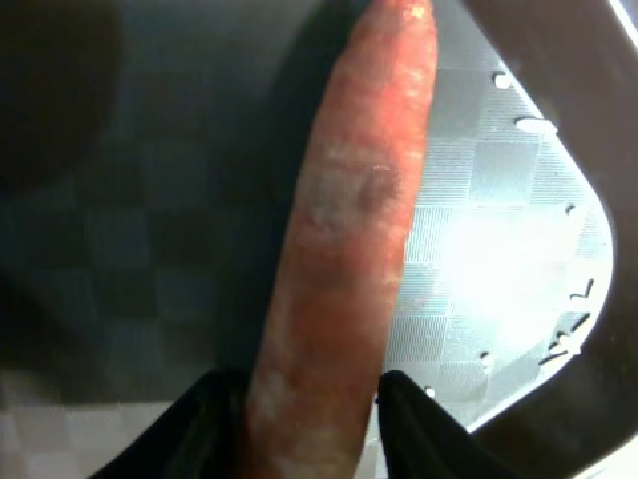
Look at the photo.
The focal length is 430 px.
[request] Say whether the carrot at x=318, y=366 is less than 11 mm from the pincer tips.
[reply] no
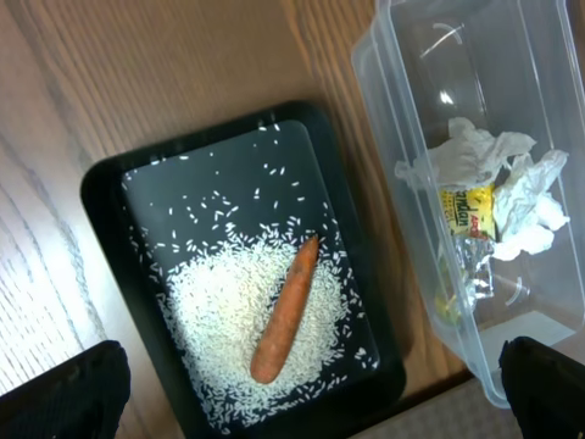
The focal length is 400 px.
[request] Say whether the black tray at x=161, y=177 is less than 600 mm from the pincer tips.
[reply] yes
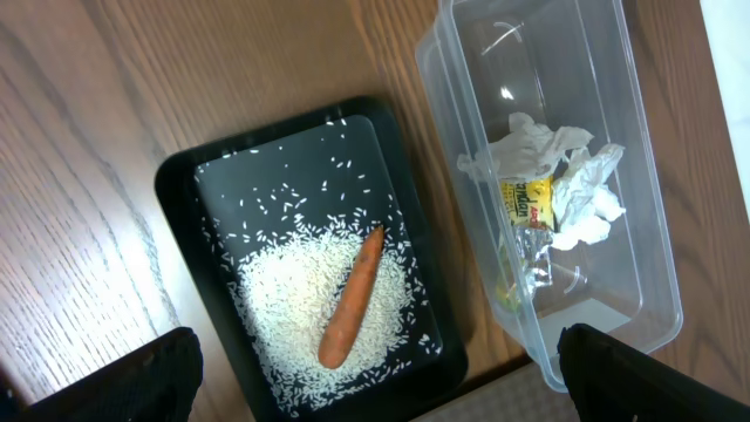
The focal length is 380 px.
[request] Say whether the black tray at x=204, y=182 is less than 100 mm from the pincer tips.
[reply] no
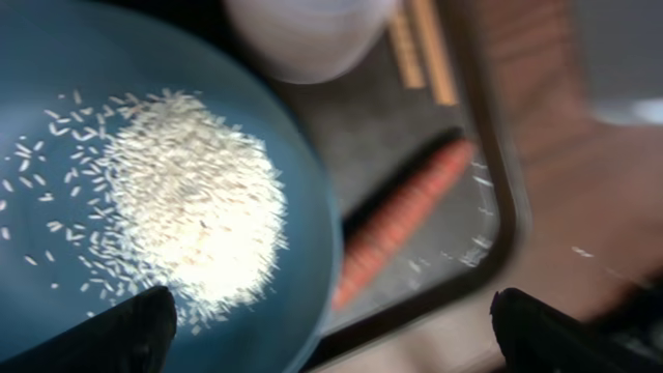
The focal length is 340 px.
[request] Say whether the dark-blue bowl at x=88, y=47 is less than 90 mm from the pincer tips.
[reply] no
